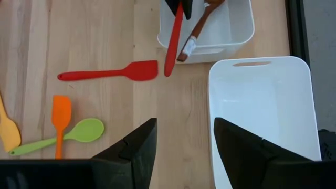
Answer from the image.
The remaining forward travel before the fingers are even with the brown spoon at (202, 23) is 21.7 centimetres.
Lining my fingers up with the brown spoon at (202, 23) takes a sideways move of 4.6 centimetres to the right.
